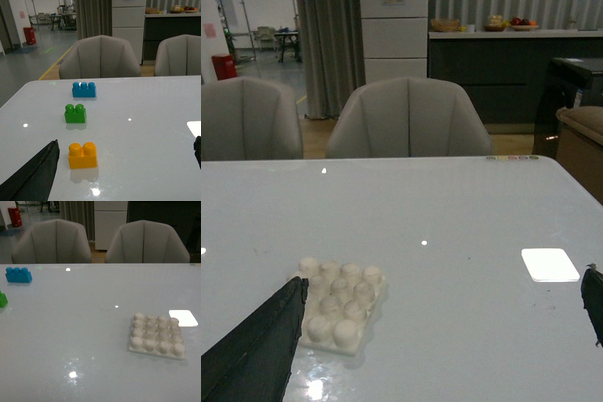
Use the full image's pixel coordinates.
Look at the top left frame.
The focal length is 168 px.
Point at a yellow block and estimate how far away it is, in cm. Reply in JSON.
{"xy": [83, 154], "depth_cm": 37.5}
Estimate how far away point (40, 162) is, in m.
0.079
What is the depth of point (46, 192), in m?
0.084
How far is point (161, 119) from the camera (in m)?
0.556
